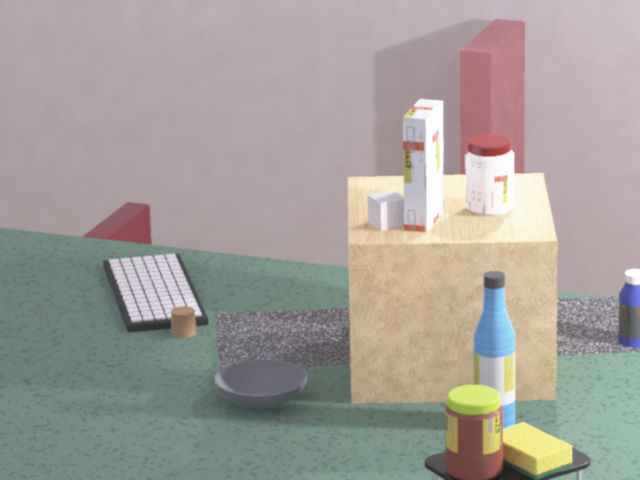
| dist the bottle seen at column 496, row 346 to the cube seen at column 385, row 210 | 27cm |
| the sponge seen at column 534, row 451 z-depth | 370cm |
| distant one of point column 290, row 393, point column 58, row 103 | point column 58, row 103 |
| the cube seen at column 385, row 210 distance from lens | 410cm |
